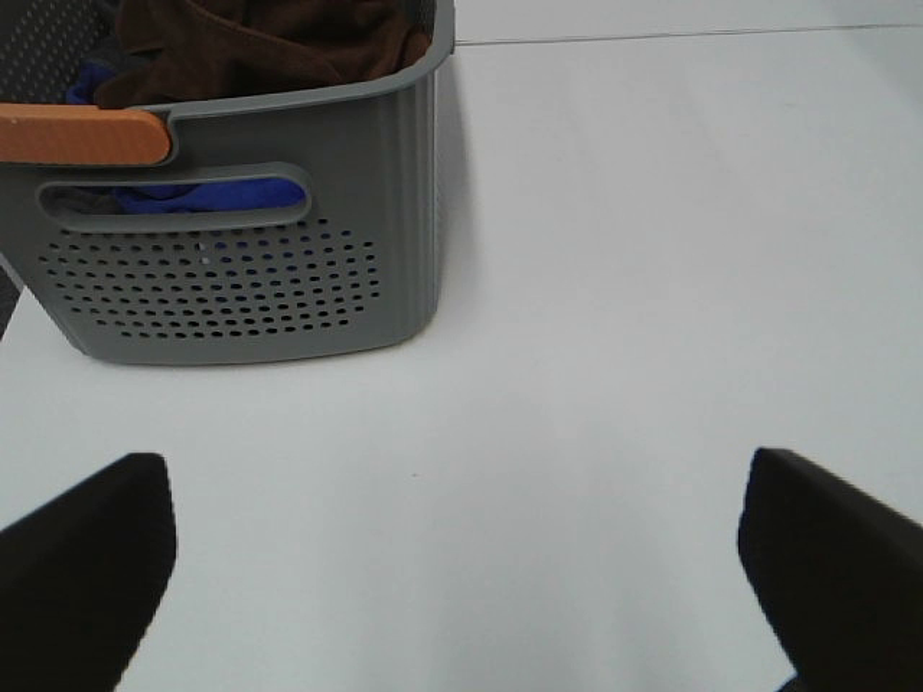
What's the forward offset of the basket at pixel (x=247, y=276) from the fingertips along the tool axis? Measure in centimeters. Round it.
25 cm
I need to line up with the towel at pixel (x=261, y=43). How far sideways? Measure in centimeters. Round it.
11 cm to the left
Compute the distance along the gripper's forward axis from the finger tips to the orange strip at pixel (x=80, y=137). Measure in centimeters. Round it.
19 cm
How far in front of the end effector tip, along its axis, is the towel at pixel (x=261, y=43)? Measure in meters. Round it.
0.36 m
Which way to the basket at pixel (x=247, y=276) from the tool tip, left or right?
left
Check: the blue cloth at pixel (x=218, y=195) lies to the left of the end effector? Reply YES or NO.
YES
